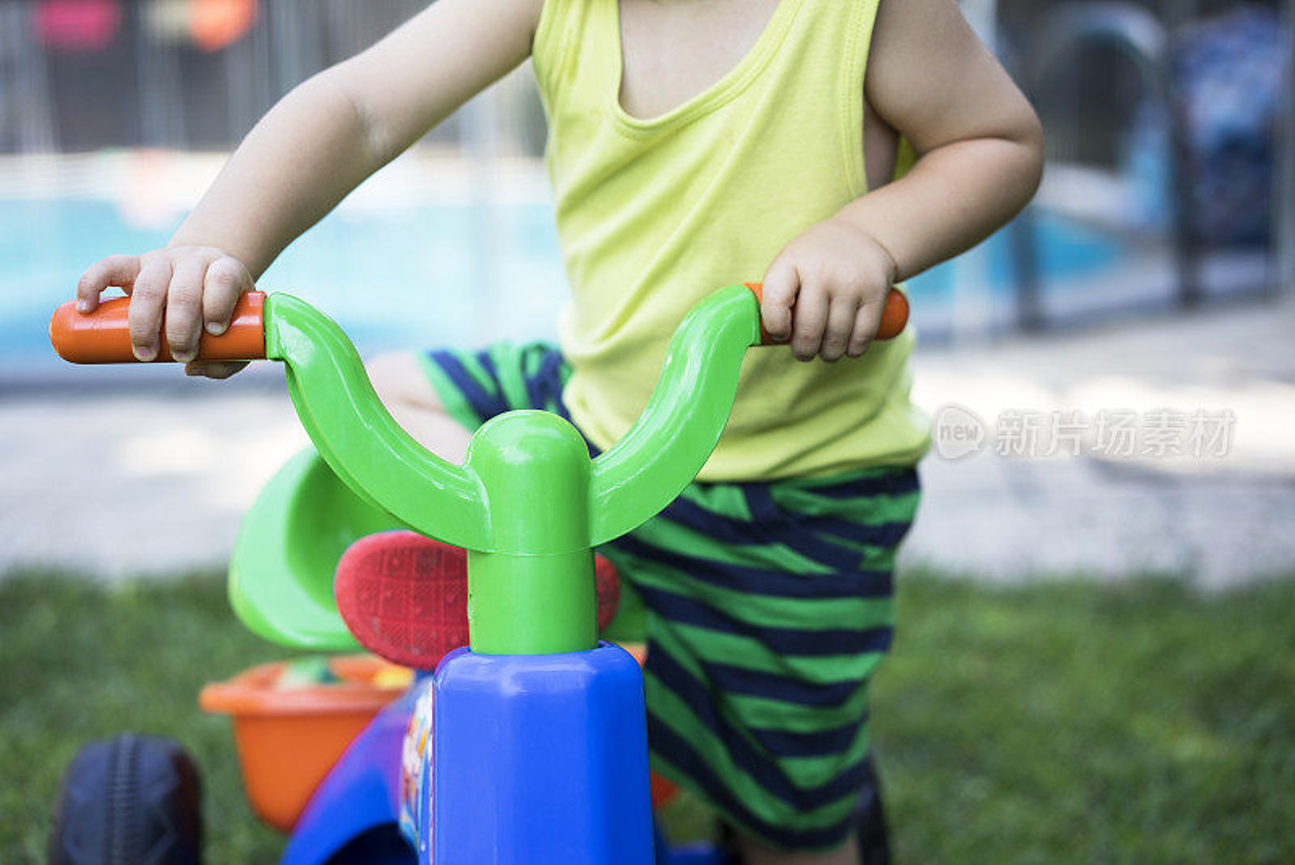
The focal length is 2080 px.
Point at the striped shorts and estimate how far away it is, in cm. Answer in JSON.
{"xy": [743, 616], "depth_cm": 101.6}
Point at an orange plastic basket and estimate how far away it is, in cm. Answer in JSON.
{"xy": [298, 728], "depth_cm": 109.5}
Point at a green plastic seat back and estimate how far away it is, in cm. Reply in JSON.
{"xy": [298, 556], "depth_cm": 103.1}
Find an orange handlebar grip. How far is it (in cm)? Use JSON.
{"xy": [117, 336], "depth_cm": 79.3}
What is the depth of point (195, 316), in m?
0.79
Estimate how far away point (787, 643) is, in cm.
101.3
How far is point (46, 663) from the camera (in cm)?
157.8
